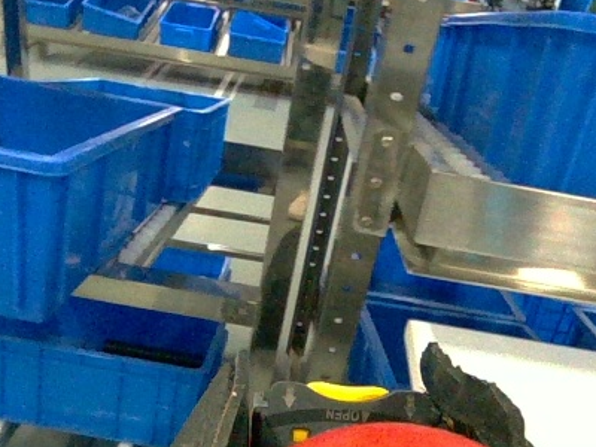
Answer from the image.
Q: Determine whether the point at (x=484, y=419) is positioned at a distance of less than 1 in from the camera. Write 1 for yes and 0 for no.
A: 0
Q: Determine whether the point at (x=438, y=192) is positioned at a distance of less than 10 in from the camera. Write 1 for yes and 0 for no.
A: 0
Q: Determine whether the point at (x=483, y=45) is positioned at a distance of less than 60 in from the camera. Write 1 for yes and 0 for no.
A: 1
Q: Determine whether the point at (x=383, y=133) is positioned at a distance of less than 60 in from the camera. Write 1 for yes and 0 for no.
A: 1
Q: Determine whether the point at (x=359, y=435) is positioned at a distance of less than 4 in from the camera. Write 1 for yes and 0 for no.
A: 1
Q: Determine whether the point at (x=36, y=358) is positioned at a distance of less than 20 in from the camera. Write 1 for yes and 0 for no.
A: 0
